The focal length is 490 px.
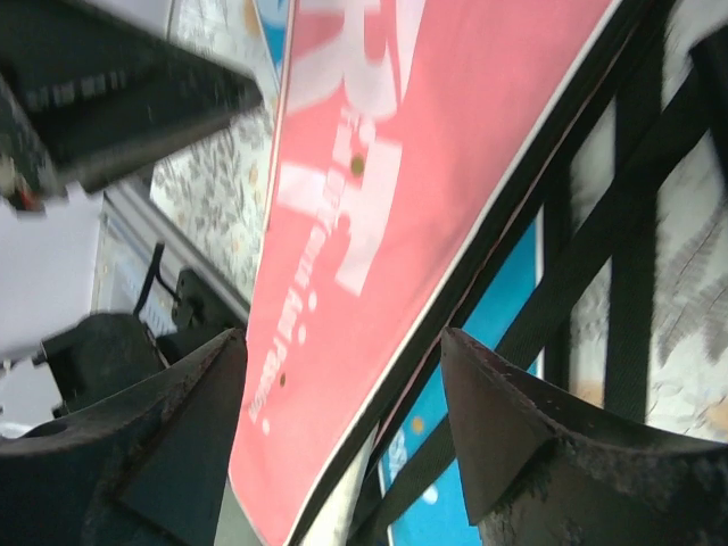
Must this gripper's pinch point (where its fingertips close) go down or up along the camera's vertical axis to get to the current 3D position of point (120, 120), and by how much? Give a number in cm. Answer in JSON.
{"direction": "up", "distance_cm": 7.2}

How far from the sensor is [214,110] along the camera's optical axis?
0.181m

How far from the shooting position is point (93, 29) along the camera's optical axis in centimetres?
16.0

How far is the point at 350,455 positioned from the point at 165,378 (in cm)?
19.9

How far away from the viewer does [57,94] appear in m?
0.153

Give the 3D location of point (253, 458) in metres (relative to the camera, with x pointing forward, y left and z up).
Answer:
(0.357, 0.082, -0.137)

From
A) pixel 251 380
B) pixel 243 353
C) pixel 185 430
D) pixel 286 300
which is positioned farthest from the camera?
pixel 251 380

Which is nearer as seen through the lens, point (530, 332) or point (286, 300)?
point (530, 332)

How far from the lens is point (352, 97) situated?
266 mm

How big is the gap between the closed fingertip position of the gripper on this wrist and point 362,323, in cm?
12.2

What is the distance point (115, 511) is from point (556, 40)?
207 mm

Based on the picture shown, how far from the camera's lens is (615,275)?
9.20 inches

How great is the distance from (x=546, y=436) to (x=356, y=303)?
0.204 m

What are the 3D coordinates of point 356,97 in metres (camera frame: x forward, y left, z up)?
(0.264, 0.004, 0.094)

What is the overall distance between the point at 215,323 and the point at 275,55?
0.772ft

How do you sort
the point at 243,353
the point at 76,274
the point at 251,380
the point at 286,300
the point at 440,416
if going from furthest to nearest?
the point at 76,274
the point at 251,380
the point at 286,300
the point at 440,416
the point at 243,353

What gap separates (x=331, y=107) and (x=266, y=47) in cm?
13.6

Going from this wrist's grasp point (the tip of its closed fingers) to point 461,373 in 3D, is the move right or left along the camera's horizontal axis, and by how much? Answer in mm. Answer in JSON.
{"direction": "right", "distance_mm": 31}

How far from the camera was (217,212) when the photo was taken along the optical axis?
44.8 cm

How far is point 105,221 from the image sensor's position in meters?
0.619

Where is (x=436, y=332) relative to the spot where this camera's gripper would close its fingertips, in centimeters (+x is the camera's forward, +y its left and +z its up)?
(10.4, -4.3, -1.0)

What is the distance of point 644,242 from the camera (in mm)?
225

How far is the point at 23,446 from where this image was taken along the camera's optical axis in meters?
0.059

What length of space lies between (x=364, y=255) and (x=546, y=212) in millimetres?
94

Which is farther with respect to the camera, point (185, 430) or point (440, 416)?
point (440, 416)

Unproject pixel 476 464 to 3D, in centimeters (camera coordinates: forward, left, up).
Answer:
(10.9, -2.5, -4.2)

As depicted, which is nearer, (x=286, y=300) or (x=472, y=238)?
(x=472, y=238)
